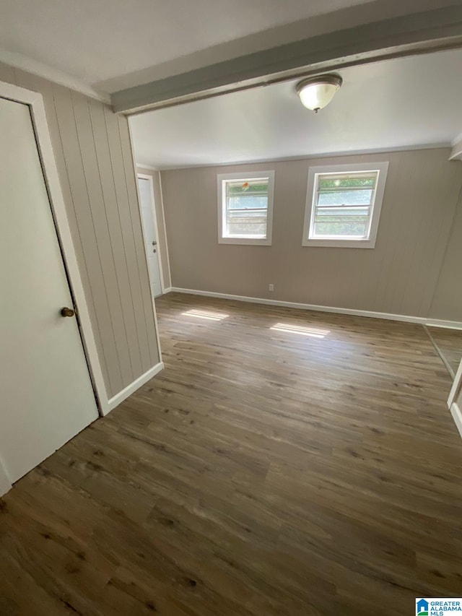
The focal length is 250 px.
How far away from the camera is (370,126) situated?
8.00ft

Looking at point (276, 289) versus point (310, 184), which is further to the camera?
point (276, 289)

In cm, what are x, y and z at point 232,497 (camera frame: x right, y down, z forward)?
(1, 110, 143)

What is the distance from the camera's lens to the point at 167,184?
4738mm

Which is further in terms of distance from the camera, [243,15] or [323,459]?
[323,459]

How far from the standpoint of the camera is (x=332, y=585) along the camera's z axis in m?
1.08

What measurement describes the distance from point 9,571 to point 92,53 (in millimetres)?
2547

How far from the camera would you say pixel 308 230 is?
3936mm

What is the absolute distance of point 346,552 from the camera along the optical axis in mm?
1192

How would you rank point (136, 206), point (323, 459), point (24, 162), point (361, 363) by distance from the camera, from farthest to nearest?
point (361, 363) > point (136, 206) > point (323, 459) > point (24, 162)

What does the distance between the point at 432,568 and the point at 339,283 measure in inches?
133

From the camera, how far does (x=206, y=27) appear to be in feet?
3.60

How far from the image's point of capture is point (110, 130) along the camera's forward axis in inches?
70.1

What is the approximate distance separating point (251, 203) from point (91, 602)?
4561 mm

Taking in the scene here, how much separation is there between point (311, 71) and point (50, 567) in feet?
8.89

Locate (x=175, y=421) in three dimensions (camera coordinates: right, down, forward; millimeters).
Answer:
(-449, 910, 1981)

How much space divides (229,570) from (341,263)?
149 inches

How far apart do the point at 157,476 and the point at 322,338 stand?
98.3 inches

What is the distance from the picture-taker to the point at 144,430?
1.90 meters

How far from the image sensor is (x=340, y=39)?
114 centimetres

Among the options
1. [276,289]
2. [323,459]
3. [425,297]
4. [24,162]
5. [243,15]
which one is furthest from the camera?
[276,289]

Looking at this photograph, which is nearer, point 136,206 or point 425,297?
point 136,206

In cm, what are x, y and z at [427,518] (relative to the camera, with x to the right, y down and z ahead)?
(105, 112, 132)
